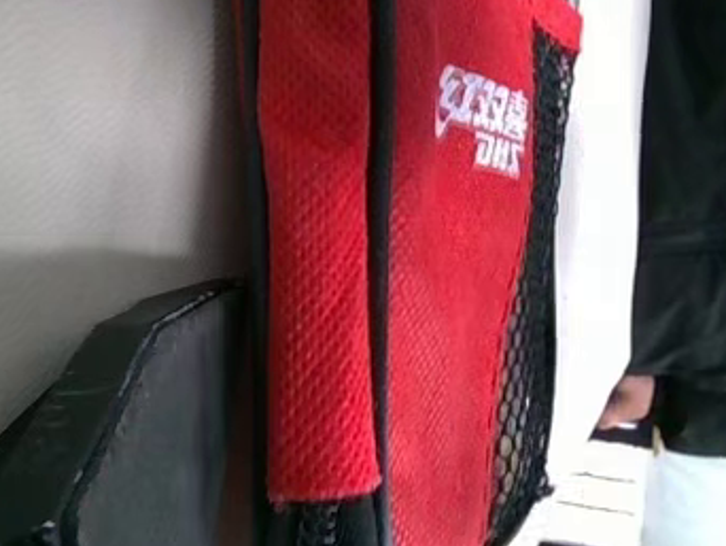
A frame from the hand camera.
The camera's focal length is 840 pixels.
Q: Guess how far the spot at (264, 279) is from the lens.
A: 3.8 in
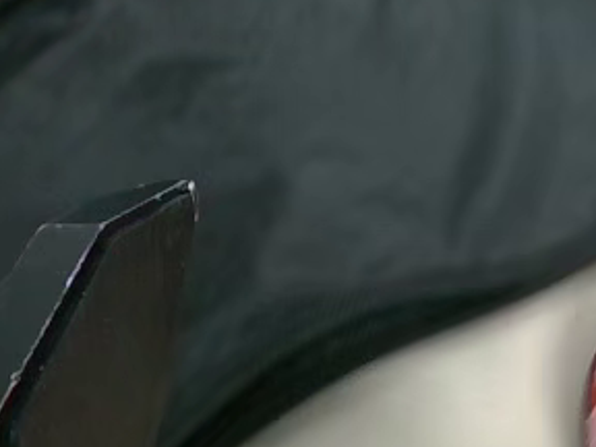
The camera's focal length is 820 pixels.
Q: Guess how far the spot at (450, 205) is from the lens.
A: 7.8 in
